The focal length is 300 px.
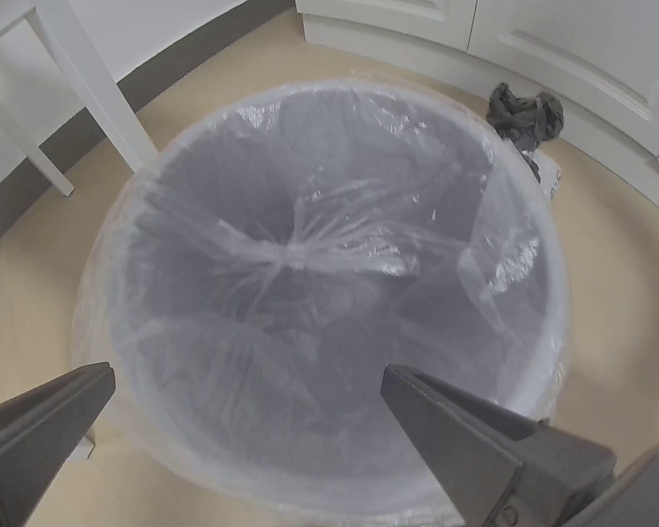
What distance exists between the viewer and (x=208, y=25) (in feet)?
1.907

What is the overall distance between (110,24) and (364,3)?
542mm

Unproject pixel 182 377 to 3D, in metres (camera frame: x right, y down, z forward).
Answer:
(-0.064, 0.054, 0.121)

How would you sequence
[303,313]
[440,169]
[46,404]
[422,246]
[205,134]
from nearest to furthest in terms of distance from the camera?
1. [46,404]
2. [205,134]
3. [440,169]
4. [422,246]
5. [303,313]

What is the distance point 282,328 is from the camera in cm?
22.7

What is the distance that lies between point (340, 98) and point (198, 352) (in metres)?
0.182

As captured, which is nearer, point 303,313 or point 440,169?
point 440,169

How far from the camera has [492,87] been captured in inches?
19.86

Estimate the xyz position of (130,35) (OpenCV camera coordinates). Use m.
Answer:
(-0.410, -0.506, 0.434)

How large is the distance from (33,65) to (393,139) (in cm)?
66.1

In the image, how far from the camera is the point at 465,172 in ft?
0.584

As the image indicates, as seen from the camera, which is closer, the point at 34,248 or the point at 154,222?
the point at 154,222

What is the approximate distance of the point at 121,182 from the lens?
0.461 metres

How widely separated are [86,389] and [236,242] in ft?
0.505

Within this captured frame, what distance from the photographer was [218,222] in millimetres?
196

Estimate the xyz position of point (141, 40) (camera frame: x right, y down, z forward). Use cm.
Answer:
(-39.9, -50.9, 46.2)

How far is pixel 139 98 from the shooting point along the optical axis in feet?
1.797

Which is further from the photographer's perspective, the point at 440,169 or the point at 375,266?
the point at 375,266

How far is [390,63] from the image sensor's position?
592 mm

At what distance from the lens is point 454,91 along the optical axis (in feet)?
1.802

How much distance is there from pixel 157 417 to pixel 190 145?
0.156m

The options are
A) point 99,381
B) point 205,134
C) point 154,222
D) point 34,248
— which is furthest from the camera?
point 34,248

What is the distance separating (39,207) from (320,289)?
652 mm
